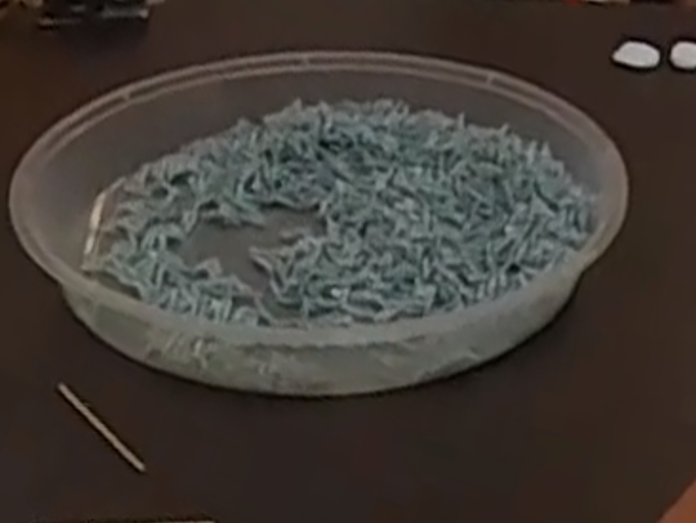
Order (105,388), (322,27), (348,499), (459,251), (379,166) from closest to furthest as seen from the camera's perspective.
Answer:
(348,499) → (105,388) → (459,251) → (379,166) → (322,27)

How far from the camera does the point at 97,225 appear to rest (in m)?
0.560

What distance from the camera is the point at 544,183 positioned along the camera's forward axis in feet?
1.828

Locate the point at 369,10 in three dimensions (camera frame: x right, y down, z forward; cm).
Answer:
(1.3, -14.9, 80.3)

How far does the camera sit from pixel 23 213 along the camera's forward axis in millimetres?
507

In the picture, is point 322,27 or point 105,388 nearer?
point 105,388

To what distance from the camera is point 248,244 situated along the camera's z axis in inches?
21.79

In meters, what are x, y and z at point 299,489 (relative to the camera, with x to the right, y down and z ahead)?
(-0.015, 0.071, 0.427)

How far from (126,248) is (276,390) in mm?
119

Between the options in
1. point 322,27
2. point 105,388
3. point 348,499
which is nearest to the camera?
point 348,499

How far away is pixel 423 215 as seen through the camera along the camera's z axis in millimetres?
542

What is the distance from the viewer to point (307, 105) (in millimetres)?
625

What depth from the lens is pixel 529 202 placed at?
54.7 cm

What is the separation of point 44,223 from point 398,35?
0.354m

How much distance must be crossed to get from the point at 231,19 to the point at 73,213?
0.314 m

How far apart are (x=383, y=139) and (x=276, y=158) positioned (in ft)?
0.157

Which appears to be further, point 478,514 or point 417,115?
point 417,115

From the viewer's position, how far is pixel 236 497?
420 millimetres

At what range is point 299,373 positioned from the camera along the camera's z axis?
1.529 ft

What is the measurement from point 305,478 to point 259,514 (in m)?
0.020

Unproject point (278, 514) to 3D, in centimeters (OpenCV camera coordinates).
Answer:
(-2.1, 7.7, 41.9)

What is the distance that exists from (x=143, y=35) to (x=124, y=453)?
410 mm

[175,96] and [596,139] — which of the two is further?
[175,96]
